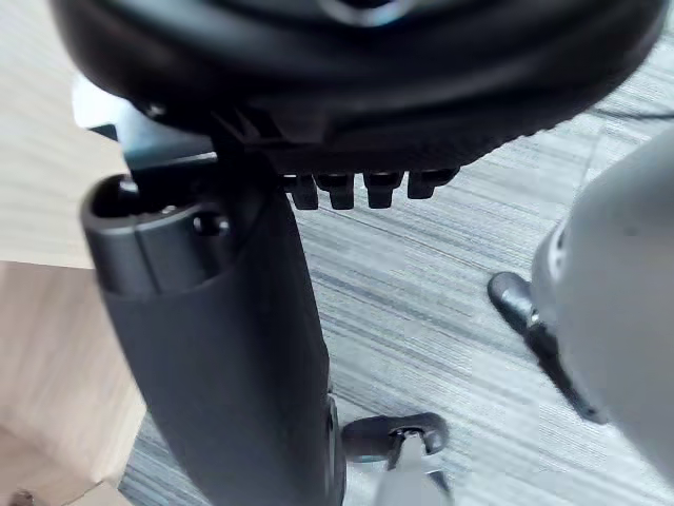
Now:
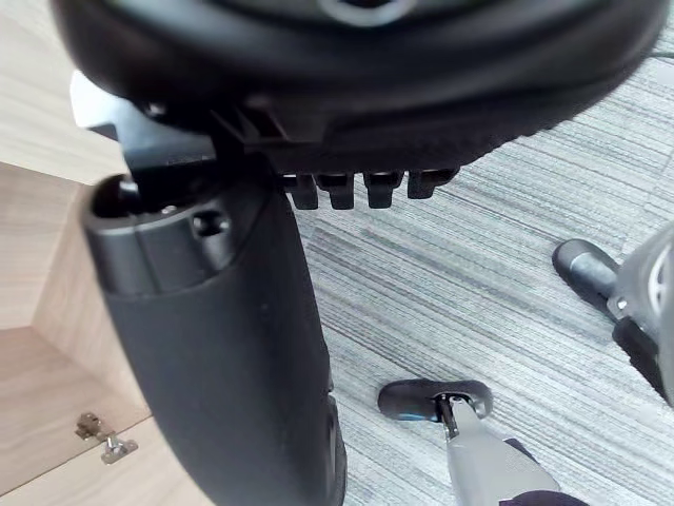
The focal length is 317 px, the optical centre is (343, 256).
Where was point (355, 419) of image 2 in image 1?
hidden
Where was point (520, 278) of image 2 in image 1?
[461, 308]
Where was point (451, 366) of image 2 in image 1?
[406, 399]
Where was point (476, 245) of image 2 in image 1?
[418, 279]
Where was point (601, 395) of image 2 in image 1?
[548, 416]
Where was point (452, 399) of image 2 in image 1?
[407, 433]
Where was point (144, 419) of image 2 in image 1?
[87, 491]
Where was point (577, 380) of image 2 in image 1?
[524, 402]
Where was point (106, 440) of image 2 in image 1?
out of view
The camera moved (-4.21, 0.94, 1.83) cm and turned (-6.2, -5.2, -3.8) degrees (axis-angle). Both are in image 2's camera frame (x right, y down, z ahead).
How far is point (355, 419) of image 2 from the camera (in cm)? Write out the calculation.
Same point in image 1: hidden, so can't triangulate
Depth ~ 60.4 cm
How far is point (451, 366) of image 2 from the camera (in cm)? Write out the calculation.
Same point in image 1: (406, 399)
Lens distortion: small
Corrected for the turn = (406, 399) rotated by (6.2, 5.2, 3.8) degrees = (425, 367)
Disparity in x = 425 - 451 = -26 px
Pixels from centre = 425 - 343 = 82 px
Depth = (focal length * move right - pixels from centre * move ahead) / disparity = (317 * (-4.21) - 82 * 1.83) / (-26) = (-1334.57 - 150.06) / (-26) = -1484.63 / (-26) = 57.1 cm
